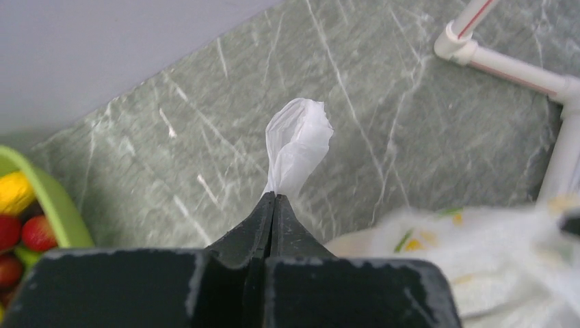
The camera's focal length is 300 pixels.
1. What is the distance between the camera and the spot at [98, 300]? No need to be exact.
30 mm
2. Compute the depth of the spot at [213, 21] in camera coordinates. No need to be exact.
401 mm
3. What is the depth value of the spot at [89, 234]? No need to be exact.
372 mm
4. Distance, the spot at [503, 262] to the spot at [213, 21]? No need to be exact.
412 mm
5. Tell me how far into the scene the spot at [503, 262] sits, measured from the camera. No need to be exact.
149 mm
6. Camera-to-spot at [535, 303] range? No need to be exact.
145 mm
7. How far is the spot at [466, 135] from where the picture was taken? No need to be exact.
392 mm
